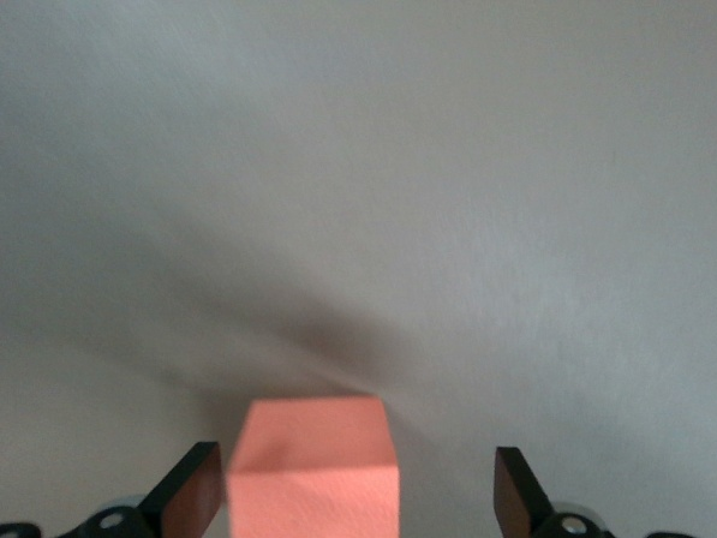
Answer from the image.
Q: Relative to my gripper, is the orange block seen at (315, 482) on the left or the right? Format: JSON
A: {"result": "left"}
